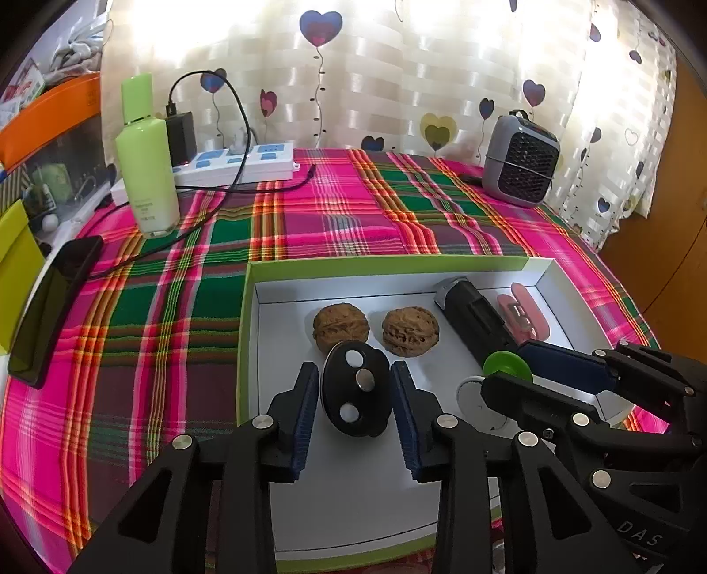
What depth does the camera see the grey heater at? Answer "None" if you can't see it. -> approximately 0.285 m
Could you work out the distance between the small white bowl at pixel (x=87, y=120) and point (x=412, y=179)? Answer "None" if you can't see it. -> None
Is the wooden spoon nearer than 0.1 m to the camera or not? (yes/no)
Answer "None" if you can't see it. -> None
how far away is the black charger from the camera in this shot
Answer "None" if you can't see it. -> approximately 0.233 m
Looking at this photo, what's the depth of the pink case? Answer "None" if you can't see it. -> approximately 0.161 m
